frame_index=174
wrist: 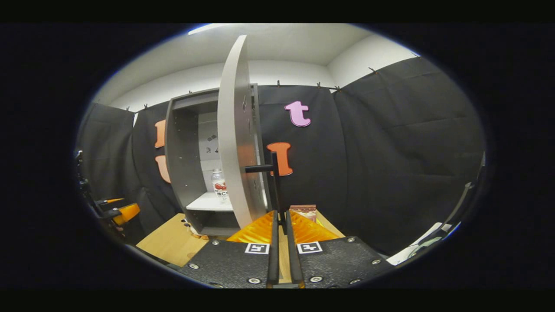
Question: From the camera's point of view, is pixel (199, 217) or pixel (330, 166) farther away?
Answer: Pixel (330, 166)

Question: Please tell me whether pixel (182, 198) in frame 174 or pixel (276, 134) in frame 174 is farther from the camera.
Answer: Pixel (276, 134) in frame 174

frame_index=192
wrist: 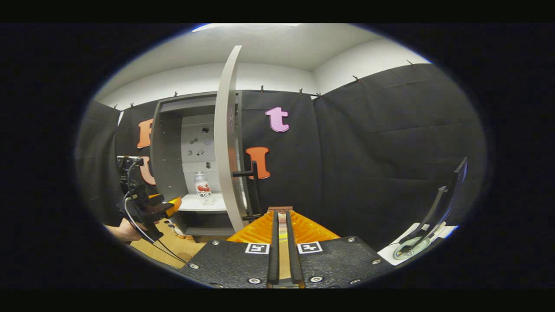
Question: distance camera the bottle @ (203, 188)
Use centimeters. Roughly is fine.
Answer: 56 centimeters

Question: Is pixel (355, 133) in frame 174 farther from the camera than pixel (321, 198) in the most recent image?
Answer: No

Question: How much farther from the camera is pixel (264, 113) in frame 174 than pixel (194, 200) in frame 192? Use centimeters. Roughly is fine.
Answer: 40 centimeters

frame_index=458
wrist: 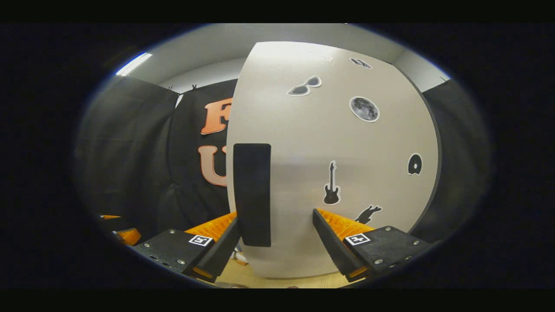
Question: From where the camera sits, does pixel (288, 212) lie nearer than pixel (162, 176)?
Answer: Yes

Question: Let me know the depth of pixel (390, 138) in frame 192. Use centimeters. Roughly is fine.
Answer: 71 centimeters

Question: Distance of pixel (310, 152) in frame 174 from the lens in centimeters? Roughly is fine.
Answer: 112 centimeters

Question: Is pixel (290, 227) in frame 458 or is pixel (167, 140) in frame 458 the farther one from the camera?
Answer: Pixel (167, 140) in frame 458

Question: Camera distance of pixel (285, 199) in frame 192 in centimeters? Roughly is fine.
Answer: 118 centimeters

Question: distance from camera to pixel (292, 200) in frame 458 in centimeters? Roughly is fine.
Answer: 15 centimeters

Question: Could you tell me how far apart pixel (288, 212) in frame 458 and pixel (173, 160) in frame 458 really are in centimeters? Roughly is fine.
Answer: 68 centimeters

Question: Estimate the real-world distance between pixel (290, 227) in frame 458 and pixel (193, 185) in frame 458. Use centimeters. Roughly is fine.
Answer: 61 centimeters

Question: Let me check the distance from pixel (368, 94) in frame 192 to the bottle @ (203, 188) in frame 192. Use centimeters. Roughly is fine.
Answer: 132 centimeters

